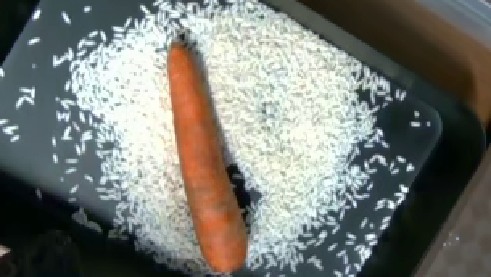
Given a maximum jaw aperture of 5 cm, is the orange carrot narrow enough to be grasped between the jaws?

yes

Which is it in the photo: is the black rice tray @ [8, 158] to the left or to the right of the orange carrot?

left

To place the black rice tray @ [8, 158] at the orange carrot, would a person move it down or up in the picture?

down

